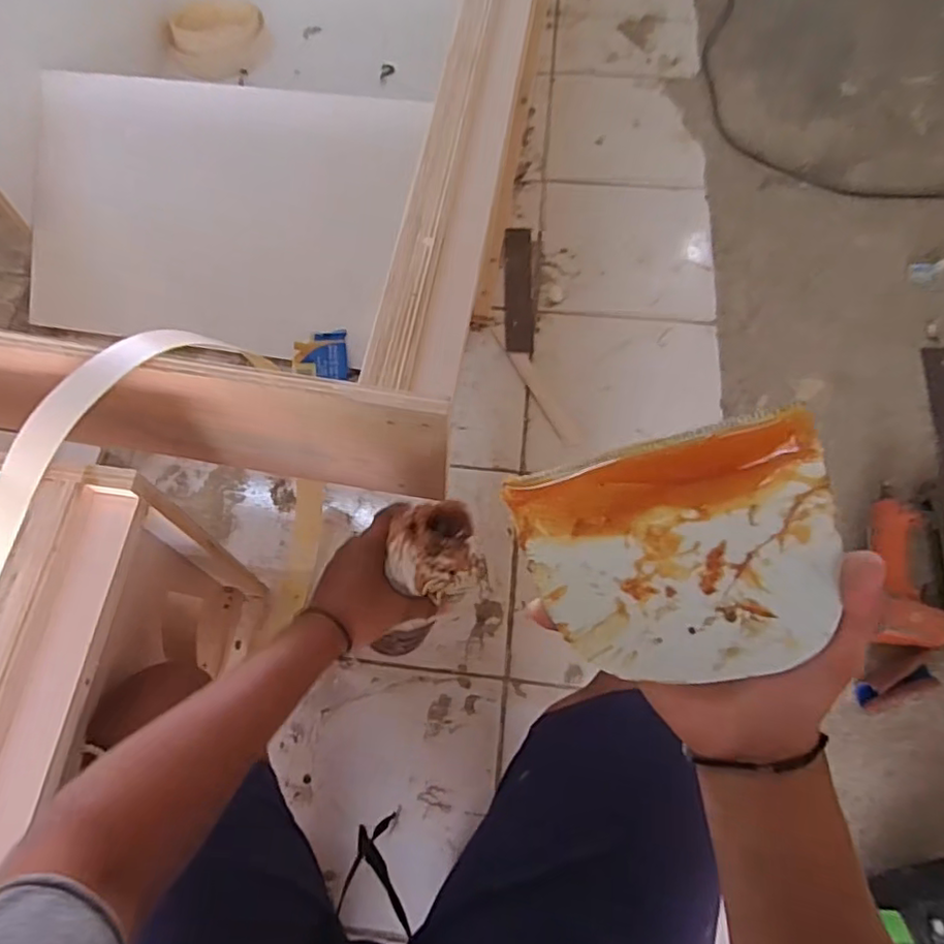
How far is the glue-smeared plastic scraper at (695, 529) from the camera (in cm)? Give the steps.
Endpoints: (536, 598), (837, 524)
Physical size ≈ 15.3 cm
Size in the image = √((837 − 536)² + (598 − 524)²) = 310 px
Focal length ≈ 630 px
Depth = focal length × physical size ÷ size in the image = 630 × 15.3 ÷ 310 = 31.1 cm
